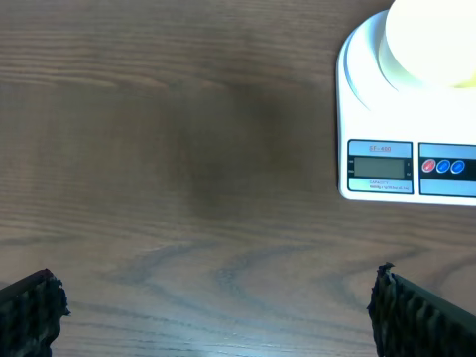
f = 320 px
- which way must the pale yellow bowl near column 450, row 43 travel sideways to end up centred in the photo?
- Left.
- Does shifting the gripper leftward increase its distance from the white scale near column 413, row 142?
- Yes.
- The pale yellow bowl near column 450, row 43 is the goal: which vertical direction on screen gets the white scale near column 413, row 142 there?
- Up.
